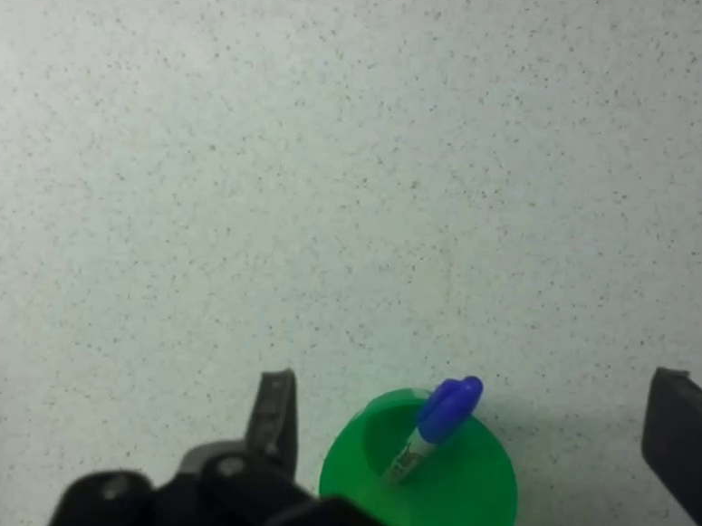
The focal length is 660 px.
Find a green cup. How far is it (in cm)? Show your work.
Location: (451, 505)
Edges: (345, 427), (514, 518)
Apparent size = √((514 - 345)² + (518 - 427)²) = 192 px
Physical size ≈ 7.5 cm
Depth = focal length · physical size / apparent size = 660 · 7.5 / 192 = 25.8 cm
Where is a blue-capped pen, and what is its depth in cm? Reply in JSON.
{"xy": [451, 404], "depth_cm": 22.6}
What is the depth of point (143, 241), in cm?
34.1
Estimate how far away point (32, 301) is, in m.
0.350
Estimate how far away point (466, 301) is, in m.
0.333
